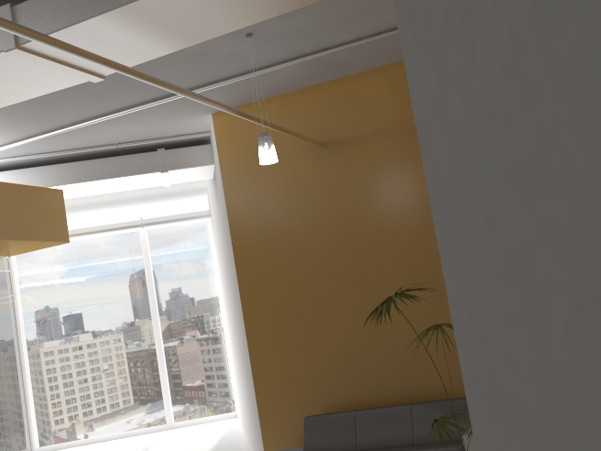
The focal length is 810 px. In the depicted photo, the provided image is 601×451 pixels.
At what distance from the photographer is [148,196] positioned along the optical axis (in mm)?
14905

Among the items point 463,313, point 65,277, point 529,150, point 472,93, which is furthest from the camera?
point 65,277

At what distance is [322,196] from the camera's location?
372 inches

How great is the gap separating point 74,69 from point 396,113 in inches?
159

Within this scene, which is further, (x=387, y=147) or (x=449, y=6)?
(x=387, y=147)

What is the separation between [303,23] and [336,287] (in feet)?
10.4

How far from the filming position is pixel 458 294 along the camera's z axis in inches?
68.4

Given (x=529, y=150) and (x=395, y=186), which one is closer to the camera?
(x=529, y=150)

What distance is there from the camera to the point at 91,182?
433 inches

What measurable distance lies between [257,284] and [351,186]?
164 cm

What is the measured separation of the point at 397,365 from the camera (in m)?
9.02

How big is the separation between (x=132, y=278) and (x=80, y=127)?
829 centimetres

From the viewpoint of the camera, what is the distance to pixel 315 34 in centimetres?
785

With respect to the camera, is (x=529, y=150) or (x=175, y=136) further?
(x=175, y=136)

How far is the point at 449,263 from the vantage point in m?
1.77

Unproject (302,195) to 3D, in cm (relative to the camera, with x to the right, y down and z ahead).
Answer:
(3, -35, 955)

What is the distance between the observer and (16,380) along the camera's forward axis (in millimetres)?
9811

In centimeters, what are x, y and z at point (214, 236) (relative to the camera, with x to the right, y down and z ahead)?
(-158, 21, 1497)

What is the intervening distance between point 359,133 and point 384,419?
319 cm

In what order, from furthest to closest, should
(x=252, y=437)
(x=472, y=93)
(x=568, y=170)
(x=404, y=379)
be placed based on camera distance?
1. (x=252, y=437)
2. (x=404, y=379)
3. (x=472, y=93)
4. (x=568, y=170)

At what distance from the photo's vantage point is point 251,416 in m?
11.3

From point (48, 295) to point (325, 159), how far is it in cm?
997

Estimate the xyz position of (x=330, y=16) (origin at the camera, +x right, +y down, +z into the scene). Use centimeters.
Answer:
(27, -191, 746)
